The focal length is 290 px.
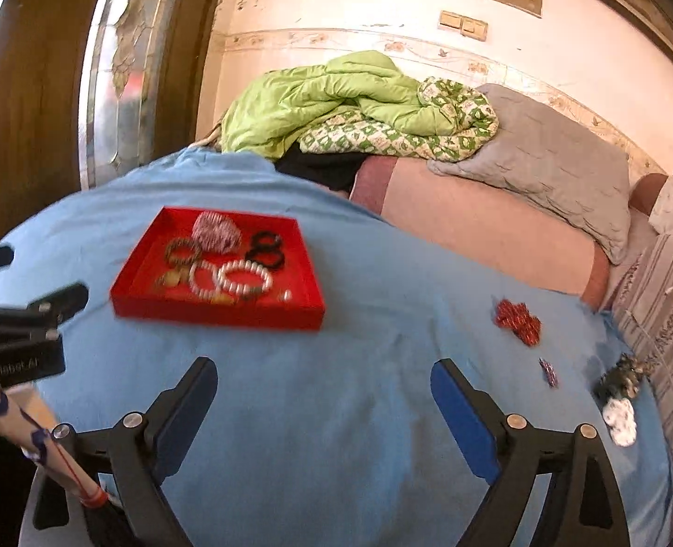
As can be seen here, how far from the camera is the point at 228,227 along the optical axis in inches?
16.16

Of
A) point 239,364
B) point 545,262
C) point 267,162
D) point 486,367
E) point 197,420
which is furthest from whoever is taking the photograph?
point 267,162

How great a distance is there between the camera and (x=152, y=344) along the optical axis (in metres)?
0.24

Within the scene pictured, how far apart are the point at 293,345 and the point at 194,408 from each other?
214mm

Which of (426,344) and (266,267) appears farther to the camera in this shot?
(266,267)

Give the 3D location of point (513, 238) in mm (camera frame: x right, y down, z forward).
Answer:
(456, -92, 631)

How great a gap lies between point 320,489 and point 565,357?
1.530 feet

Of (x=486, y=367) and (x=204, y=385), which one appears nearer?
(x=204, y=385)

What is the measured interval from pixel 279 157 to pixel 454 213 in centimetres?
52.5

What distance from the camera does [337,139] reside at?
2.400 ft

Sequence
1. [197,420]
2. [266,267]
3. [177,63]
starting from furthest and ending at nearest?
[177,63]
[266,267]
[197,420]

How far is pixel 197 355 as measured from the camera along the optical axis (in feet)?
0.80

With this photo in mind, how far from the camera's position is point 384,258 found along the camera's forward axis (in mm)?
523

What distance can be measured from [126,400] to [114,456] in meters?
0.19

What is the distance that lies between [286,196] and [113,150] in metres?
0.81

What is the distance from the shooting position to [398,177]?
704 mm

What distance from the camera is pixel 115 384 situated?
0.19 metres

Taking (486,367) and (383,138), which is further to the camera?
(383,138)

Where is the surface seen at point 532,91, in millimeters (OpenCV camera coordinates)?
(669, -615, 650)

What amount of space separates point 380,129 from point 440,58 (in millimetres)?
426

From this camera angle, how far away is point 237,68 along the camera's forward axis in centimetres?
100.0

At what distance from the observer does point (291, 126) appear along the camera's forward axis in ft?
2.46

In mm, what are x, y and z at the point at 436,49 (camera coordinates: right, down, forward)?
(352, -771, 717)
